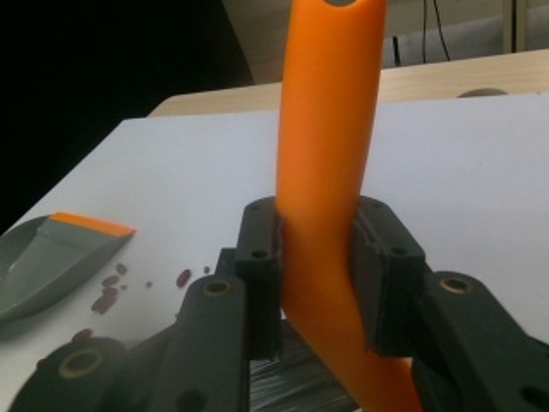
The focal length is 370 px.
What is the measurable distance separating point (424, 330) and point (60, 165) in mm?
991

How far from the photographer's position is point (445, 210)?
250 millimetres

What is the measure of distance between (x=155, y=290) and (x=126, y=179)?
221 mm

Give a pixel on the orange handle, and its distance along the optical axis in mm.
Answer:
[325, 172], 82 mm

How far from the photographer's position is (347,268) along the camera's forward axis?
0.297 ft

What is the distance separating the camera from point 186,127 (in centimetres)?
52.0

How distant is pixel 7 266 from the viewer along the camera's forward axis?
1.418 feet

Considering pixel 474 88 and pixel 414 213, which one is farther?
pixel 474 88

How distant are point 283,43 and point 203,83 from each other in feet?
1.568

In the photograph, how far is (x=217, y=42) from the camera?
4.105ft

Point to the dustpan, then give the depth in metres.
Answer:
(26, 272), 0.415 metres

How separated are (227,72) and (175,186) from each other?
3.261 feet

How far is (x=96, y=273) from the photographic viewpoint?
363 mm

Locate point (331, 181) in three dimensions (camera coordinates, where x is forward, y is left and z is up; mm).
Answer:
(82, -13, 6)

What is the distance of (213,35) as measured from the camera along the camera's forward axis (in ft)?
4.049

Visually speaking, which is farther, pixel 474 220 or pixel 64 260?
pixel 64 260

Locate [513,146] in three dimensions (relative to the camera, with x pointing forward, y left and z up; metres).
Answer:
(0.264, -0.172, 0.043)

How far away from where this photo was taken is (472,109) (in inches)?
12.17

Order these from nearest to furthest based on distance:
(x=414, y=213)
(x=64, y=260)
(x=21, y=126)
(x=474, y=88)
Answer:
1. (x=414, y=213)
2. (x=474, y=88)
3. (x=64, y=260)
4. (x=21, y=126)
